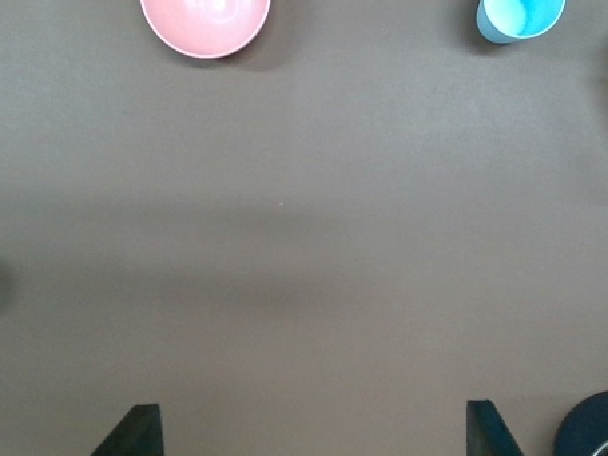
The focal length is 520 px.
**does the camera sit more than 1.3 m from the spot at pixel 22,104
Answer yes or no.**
No

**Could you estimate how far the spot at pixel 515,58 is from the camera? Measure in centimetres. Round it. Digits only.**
55

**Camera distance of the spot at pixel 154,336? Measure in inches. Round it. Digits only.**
26

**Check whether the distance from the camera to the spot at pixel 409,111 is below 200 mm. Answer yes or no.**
No

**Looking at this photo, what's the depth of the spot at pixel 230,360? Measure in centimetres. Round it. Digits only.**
65

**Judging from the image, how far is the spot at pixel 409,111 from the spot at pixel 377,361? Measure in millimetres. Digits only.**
301

